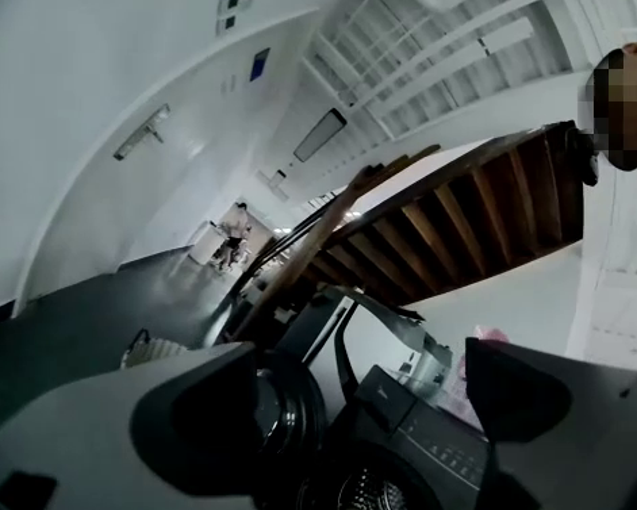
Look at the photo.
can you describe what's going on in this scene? it's a tilted, wide-angle view of a white-walled room with a dark floor and a beamed white ceiling. brown stairs run across the middle, and a dark appliance with a round opening sits below, near the black gripper fingers. part of someone's blurred-out head shows at the right edge.
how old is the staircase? i can't tell its age from a photo.
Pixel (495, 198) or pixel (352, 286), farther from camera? Pixel (352, 286).
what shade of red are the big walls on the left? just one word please white
